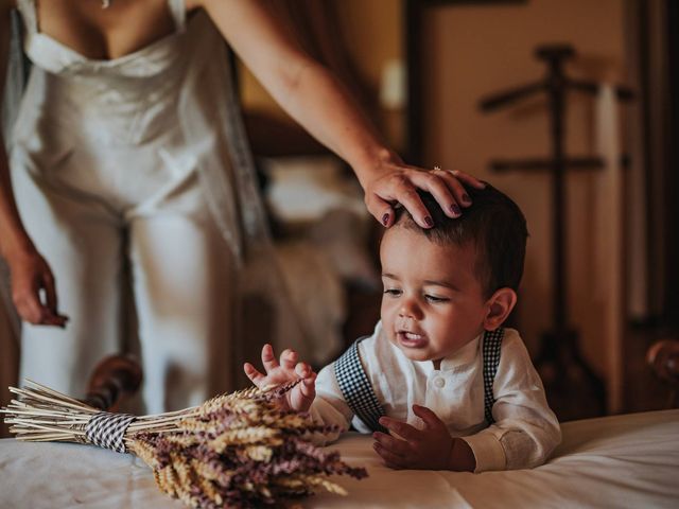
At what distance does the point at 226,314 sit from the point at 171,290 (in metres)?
0.14

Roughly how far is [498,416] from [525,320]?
3.26 metres

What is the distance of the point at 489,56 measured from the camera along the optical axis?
162 inches

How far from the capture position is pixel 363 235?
4.18 m

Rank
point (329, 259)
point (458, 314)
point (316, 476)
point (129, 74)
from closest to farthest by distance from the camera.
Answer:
1. point (316, 476)
2. point (458, 314)
3. point (129, 74)
4. point (329, 259)

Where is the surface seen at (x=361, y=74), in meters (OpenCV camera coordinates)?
(0.12, -0.97, 4.48)

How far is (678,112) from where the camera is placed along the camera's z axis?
4.81 m

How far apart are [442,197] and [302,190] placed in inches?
138

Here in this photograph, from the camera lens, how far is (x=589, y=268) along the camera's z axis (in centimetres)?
421

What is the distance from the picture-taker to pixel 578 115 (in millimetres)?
4152

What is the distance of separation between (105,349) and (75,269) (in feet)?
0.58

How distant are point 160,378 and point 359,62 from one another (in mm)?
3137

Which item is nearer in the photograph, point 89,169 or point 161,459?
point 161,459

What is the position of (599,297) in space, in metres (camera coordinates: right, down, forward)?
(1.25, 0.21, 3.99)

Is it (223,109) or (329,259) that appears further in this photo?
(329,259)

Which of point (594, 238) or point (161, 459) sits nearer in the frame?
point (161, 459)

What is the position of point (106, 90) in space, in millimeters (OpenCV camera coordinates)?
(-443, -312, 1586)

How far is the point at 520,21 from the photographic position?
4.09m

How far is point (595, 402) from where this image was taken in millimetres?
3146

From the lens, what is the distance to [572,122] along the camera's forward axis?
4.16 meters

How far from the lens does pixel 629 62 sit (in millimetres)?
4969

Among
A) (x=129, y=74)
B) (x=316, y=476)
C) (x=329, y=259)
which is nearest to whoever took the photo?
(x=316, y=476)

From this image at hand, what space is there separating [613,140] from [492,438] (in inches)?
87.4
